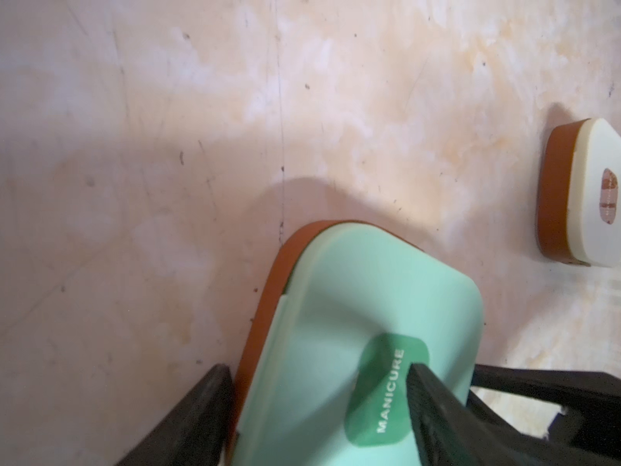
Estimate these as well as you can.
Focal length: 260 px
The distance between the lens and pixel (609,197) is 20.5 cm.
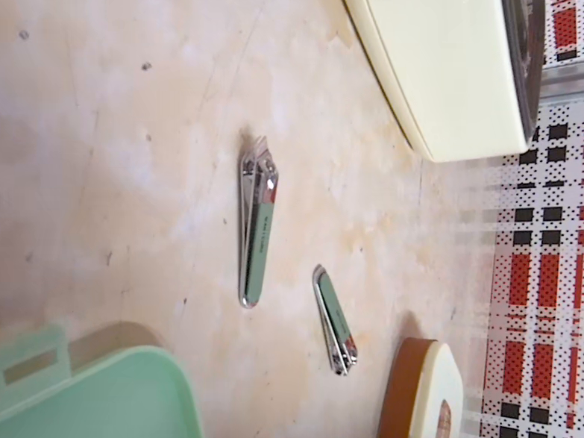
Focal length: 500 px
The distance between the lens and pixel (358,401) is 30.0 cm.
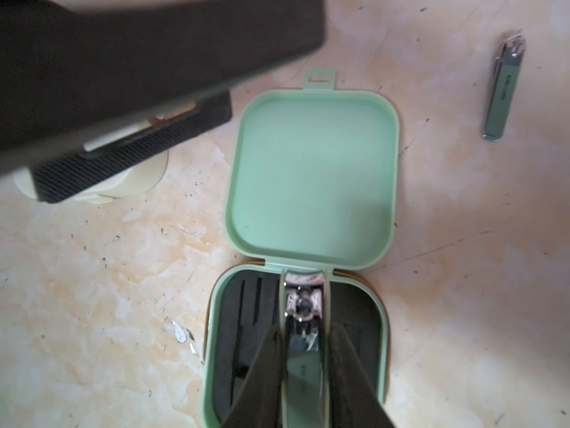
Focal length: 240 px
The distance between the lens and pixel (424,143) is 15.3 cm.
